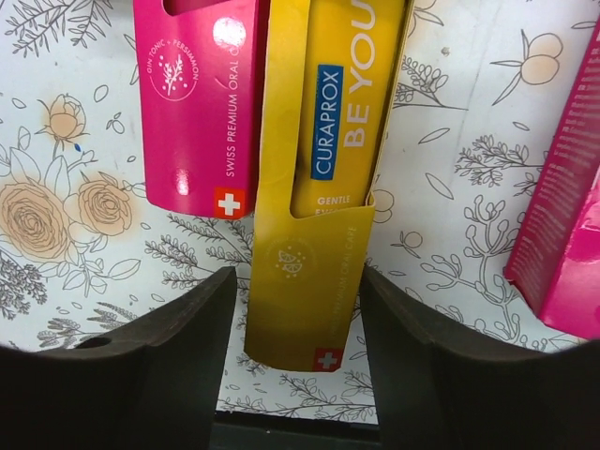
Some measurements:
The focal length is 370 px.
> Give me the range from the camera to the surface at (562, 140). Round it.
Estimated at 12 centimetres.
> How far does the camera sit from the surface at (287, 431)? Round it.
Close to 19 centimetres.
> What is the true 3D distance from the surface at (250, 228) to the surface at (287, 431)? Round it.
Roughly 11 centimetres in a straight line.
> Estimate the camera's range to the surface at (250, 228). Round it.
Its depth is about 15 centimetres.
